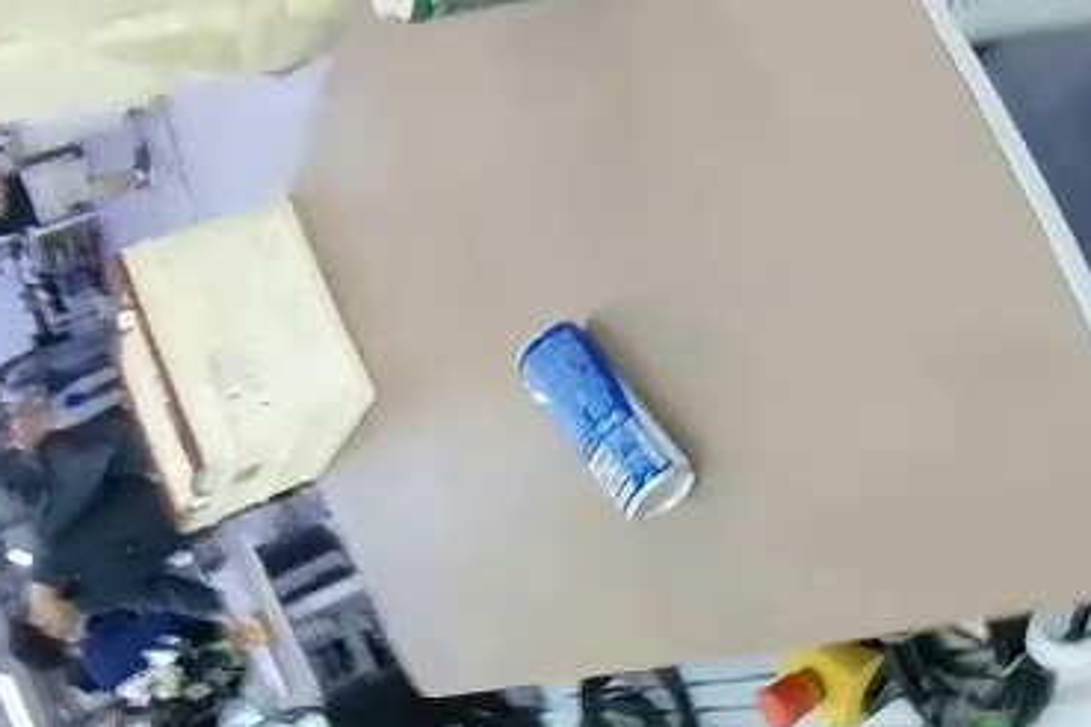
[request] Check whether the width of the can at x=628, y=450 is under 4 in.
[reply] yes
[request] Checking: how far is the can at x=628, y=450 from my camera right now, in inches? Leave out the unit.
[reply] 25.5
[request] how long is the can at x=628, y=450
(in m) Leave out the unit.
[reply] 0.142
